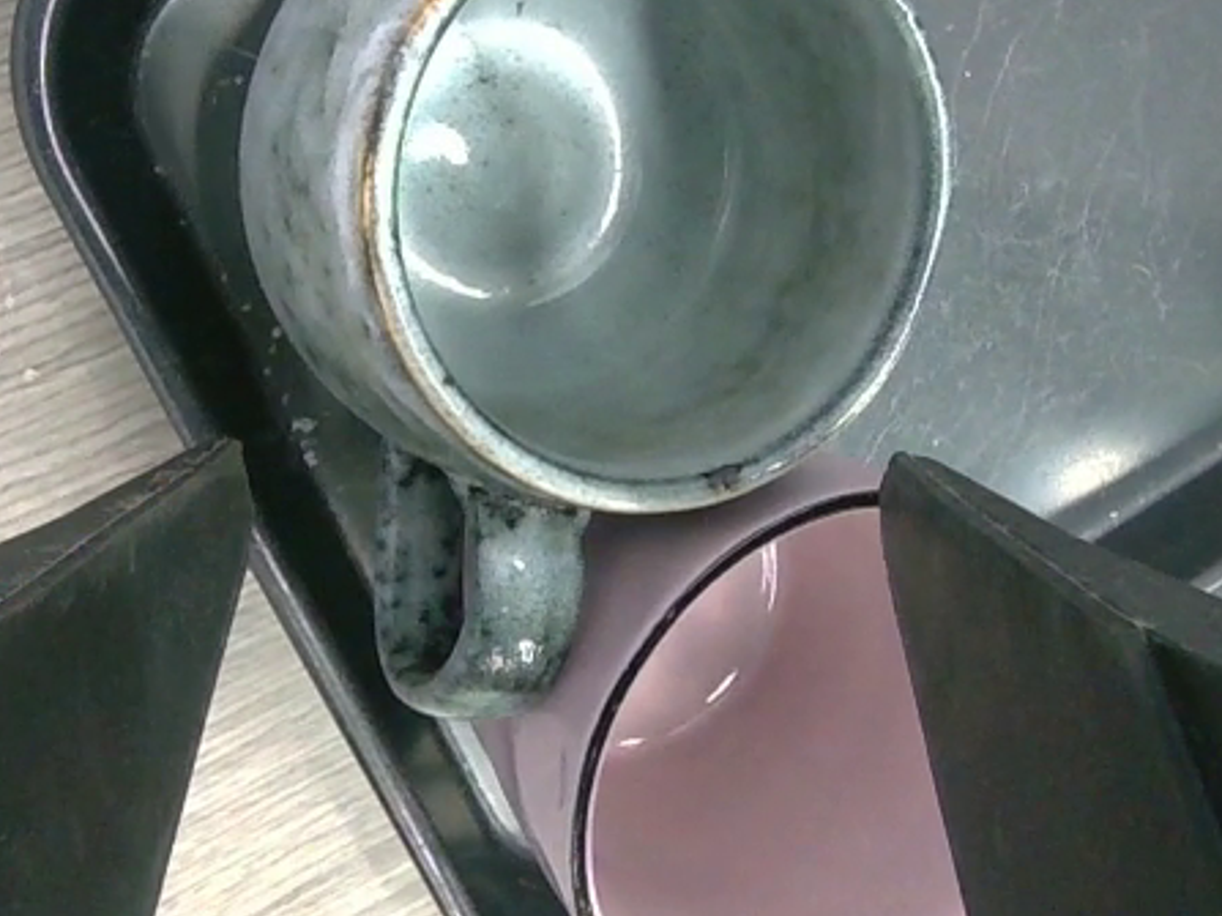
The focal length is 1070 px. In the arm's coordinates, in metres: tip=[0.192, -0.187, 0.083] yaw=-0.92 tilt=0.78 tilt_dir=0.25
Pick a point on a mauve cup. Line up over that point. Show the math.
Mauve cup: at (783, 780)
Spot straight below the gripper: (561, 468)
Offset right in the picture: about 0.057 m
Offset up in the picture: about -0.076 m
Picture right, in the arm's axes = (cos(yaw), sin(yaw)) = (cos(-0.92), sin(-0.92)) = (0.606, -0.796)
Picture up, in the arm's axes = (-sin(yaw), cos(yaw)) = (0.796, 0.606)
Move = offset right * picture right + offset up * picture up = 0.057 * (0.606, -0.796) + (-0.076) * (0.796, 0.606) = (-0.026, -0.091) m
Goal = tip + move = (0.192, -0.187) + (-0.026, -0.091) = (0.166, -0.278) m
Length of the move = sqrt((-0.026)^2 + (-0.091)^2) = 0.095 m
Lined up already (within 0.02 m)? 0.095 >= 0.02, so no
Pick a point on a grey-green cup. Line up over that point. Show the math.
Grey-green cup: at (646, 206)
Spot straight below the gripper: (561, 468)
Offset right in the picture: about 0.037 m
Offset up in the picture: about 0.034 m
Picture right, in the arm's axes = (cos(yaw), sin(yaw)) = (cos(-0.92), sin(-0.92)) = (0.606, -0.796)
Picture up, in the arm's axes = (-sin(yaw), cos(yaw)) = (0.796, 0.606)
Move = offset right * picture right + offset up * picture up = 0.037 * (0.606, -0.796) + 0.034 * (0.796, 0.606) = (0.049, -0.009) m
Goal = tip + move = (0.192, -0.187) + (0.049, -0.009) = (0.241, -0.196) m
Length of the move = sqrt(0.049^2 + (-0.009)^2) = 0.050 m
Lined up already (within 0.02 m)? 0.050 >= 0.02, so no
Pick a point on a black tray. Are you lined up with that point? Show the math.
Black tray: at (1124, 42)
Spot straight below the gripper: (561, 468)
Offset right in the picture: about 0.172 m
Offset up in the picture: about 0.073 m
Picture right, in the arm's axes = (cos(yaw), sin(yaw)) = (cos(-0.92), sin(-0.92)) = (0.606, -0.796)
Picture up, in the arm's axes = (-sin(yaw), cos(yaw)) = (0.796, 0.606)
Move = offset right * picture right + offset up * picture up = 0.172 * (0.606, -0.796) + 0.073 * (0.796, 0.606) = (0.162, -0.093) m
Goal = tip + move = (0.192, -0.187) + (0.162, -0.093) = (0.354, -0.280) m
Length of the move = sqrt(0.162^2 + (-0.093)^2) = 0.187 m
Lined up (within 0.02 m)? 0.187 >= 0.02, so no
